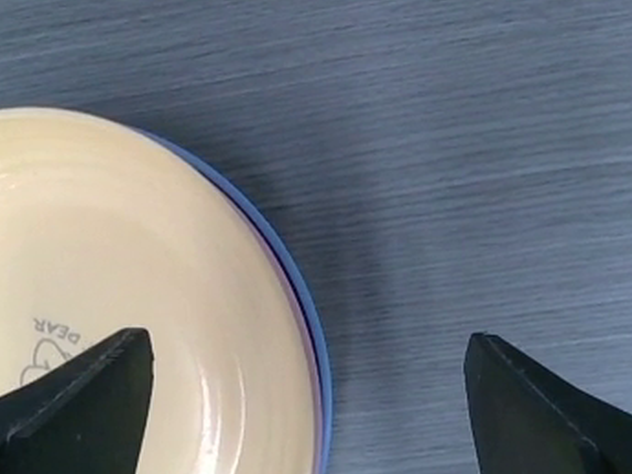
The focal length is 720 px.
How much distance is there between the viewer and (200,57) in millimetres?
280

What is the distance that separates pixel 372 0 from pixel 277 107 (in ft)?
0.17

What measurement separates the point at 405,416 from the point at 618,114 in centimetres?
13.5

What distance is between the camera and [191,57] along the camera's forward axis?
0.28 meters

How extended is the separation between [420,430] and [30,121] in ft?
0.57

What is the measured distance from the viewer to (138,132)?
219 mm

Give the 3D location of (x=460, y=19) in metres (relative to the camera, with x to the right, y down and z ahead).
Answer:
(0.054, -0.080, 0.268)

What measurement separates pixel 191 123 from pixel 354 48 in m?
0.07

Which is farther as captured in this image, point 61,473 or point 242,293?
point 242,293

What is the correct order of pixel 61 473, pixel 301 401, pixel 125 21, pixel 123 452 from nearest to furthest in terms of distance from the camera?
pixel 61 473
pixel 123 452
pixel 301 401
pixel 125 21

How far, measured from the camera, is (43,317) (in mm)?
264

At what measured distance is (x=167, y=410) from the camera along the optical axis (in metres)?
0.25

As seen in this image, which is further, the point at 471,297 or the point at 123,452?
the point at 471,297

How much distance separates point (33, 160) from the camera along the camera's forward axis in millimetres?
247

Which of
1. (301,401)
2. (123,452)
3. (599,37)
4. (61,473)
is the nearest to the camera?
(61,473)

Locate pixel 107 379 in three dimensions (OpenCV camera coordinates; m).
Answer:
(-0.035, 0.024, 0.119)

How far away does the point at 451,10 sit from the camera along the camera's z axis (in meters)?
0.27

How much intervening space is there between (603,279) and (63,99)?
21.9 cm

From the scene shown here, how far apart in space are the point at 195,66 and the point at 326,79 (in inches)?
2.04

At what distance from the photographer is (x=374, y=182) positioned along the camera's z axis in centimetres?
27.1

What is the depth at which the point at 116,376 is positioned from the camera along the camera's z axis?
0.412 ft

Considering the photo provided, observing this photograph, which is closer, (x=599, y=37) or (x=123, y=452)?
(x=123, y=452)

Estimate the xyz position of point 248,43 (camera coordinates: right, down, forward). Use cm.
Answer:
(-2.6, -7.4, 27.8)
